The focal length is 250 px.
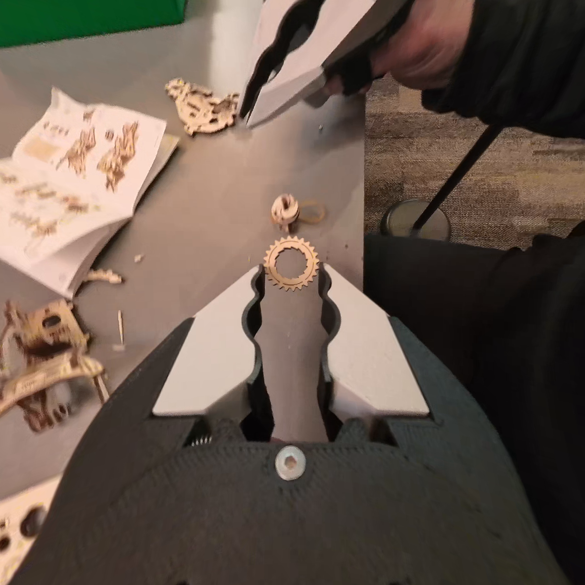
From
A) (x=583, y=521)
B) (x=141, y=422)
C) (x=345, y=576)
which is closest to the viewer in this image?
(x=345, y=576)

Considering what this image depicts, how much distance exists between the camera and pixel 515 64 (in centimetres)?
18.4

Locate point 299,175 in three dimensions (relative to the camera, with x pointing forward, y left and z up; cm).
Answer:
(22.4, -0.6, 10.7)

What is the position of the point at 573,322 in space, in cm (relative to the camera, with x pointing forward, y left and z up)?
(14.4, -16.5, -1.8)

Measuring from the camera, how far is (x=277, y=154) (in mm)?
232

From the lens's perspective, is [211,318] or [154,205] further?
[154,205]

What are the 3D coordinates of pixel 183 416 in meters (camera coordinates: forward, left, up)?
(0.062, 0.027, -0.031)

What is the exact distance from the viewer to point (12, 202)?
21.3 centimetres

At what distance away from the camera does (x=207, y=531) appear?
4.1cm

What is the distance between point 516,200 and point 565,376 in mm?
1120

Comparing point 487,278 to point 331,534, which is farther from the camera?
point 487,278

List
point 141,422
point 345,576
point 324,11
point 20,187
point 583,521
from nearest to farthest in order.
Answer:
1. point 345,576
2. point 141,422
3. point 583,521
4. point 324,11
5. point 20,187

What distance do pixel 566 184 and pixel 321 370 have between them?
4.586 feet

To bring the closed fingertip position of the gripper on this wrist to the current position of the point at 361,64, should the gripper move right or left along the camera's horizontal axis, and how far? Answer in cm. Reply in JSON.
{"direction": "right", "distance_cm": 4.8}

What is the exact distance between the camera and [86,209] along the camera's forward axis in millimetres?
219

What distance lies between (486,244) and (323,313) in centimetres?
105.8

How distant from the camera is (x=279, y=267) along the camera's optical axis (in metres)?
0.202

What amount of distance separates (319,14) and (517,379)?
0.259 m

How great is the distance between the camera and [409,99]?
42.69 inches

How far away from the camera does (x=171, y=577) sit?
0.037 meters

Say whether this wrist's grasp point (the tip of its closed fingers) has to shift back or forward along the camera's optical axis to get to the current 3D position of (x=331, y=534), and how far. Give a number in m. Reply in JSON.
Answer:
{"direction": "back", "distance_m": 0.111}

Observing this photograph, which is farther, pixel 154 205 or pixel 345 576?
pixel 154 205

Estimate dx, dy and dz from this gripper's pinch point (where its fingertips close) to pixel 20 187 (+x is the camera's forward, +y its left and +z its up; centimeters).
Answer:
(7.6, 25.2, 8.2)

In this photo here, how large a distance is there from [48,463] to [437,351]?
0.990 feet

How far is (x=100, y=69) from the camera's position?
285 mm

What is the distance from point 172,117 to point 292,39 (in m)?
0.149

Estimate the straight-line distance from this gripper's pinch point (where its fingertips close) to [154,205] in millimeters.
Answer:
163
